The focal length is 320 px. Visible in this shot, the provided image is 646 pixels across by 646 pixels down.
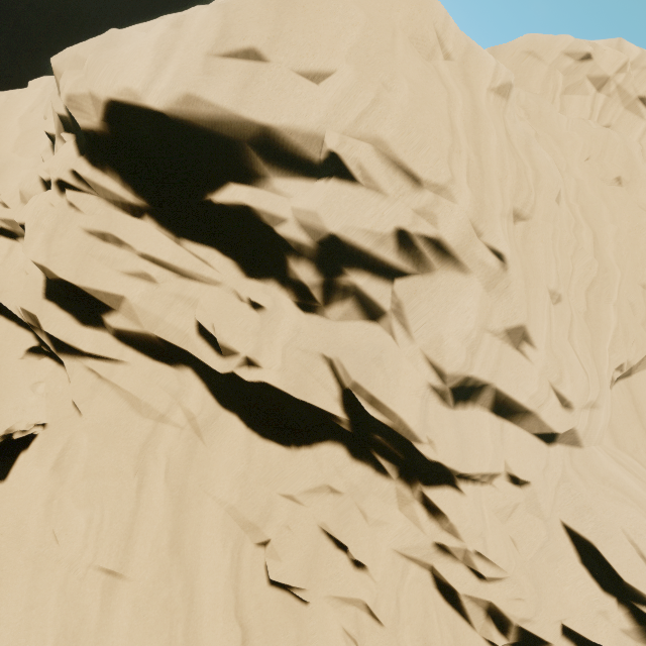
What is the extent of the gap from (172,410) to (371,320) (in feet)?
19.7

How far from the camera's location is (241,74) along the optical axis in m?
6.47

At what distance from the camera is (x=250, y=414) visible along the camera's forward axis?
9.21 metres

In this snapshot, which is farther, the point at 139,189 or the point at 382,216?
the point at 139,189

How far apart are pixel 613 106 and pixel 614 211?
318 inches

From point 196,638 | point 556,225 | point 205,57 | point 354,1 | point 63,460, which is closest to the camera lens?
point 205,57

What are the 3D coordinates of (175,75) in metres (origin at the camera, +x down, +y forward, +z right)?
(-4.93, 6.43, -2.94)

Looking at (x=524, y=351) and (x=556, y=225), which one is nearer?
(x=524, y=351)

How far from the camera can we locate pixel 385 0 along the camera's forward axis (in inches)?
294

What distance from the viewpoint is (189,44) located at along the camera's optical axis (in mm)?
6730

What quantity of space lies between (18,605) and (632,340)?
57.3 feet

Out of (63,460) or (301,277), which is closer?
(301,277)

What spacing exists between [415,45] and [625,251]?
31.3 feet

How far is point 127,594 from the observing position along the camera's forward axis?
7672 mm

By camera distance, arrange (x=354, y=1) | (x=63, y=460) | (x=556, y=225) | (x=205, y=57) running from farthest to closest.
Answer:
1. (x=556, y=225)
2. (x=63, y=460)
3. (x=354, y=1)
4. (x=205, y=57)

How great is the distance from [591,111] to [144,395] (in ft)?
72.1

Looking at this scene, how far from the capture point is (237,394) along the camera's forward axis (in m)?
9.04

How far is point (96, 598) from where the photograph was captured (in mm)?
7410

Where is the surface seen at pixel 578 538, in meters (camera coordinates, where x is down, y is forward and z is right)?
(5.31, 7.95, 6.30)

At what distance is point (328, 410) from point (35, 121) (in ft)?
61.1

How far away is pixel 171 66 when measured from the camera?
6539mm

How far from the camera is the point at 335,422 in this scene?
26.0 ft

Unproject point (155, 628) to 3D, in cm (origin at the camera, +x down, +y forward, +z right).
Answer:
(711, 752, -389)
